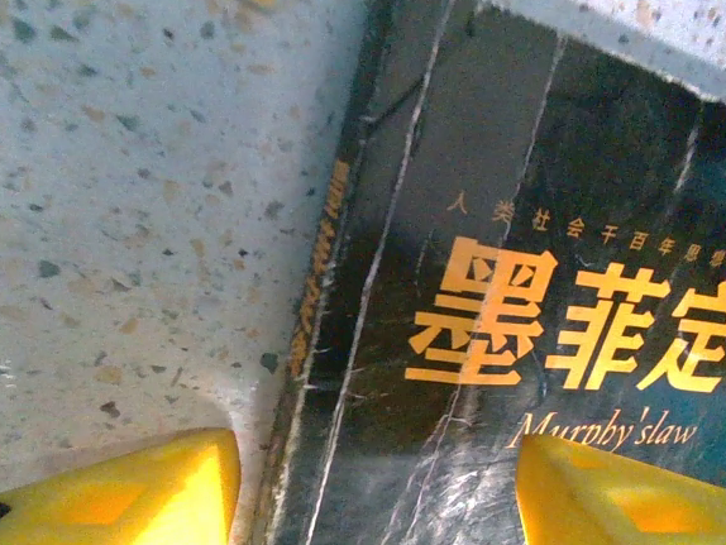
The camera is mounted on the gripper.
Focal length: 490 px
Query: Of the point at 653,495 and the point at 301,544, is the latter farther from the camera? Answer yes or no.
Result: yes
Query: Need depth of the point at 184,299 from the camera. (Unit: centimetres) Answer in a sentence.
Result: Relative to the camera, the point at 184,299 sits at a depth of 8.2 centimeters.
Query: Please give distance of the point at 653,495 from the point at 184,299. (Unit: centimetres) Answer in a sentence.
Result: The distance from the point at 653,495 to the point at 184,299 is 7.8 centimeters.
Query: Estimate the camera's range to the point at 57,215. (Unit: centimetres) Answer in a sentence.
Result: Looking through the camera, the point at 57,215 is about 7.2 centimeters away.
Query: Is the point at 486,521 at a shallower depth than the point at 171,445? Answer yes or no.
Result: no
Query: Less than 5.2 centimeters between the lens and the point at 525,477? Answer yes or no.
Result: no
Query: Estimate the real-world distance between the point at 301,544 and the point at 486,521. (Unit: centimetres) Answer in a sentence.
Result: The 3D distance between the point at 301,544 and the point at 486,521 comes to 4.2 centimeters.
